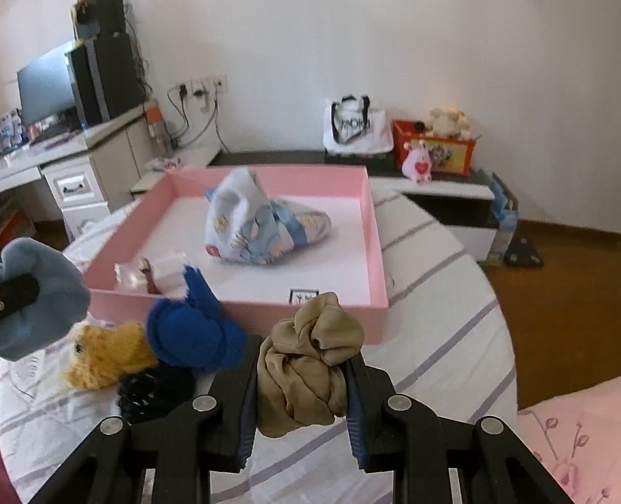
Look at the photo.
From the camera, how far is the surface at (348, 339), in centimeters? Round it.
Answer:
10 cm
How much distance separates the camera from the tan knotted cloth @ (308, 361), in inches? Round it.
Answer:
4 in
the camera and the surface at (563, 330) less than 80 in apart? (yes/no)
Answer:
yes
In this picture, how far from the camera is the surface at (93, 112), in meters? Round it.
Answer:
1.01 m
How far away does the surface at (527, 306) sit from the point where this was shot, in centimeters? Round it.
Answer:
120 cm
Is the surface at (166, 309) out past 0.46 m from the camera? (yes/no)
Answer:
no
